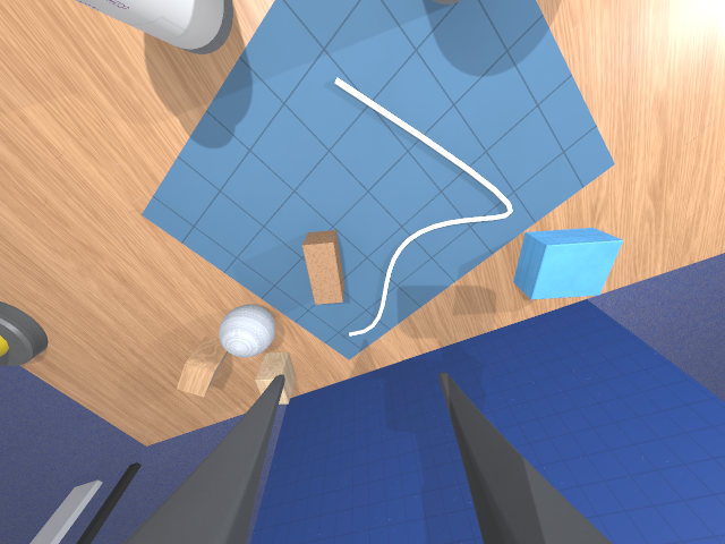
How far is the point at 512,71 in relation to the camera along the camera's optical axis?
0.203 metres

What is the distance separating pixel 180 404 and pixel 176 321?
163mm

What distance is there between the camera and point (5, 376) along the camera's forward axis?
138.8cm

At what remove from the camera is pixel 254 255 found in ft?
0.904

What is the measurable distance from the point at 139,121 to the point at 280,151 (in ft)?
0.377

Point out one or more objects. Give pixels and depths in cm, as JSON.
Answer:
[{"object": "block", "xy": [273, 368], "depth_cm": 31.9}, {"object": "box", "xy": [324, 266], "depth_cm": 24.4}, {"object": "ball", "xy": [247, 331], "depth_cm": 26.1}]

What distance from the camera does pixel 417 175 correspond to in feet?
0.784

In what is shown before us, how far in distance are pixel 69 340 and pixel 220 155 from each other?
32.4 cm

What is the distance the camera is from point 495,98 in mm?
211

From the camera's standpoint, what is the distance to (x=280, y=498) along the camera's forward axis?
1.981 ft

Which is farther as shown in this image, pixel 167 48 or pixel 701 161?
pixel 701 161

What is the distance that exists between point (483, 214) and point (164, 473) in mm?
2692

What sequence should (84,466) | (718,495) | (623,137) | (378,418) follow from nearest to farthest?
(623,137) < (718,495) < (378,418) < (84,466)

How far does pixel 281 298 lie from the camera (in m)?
0.302

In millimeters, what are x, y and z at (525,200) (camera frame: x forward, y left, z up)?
(251, -156, 69)

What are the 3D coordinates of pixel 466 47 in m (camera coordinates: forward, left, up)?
(0.196, -0.078, 0.169)

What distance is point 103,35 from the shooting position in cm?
19.1

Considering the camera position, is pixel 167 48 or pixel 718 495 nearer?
pixel 167 48
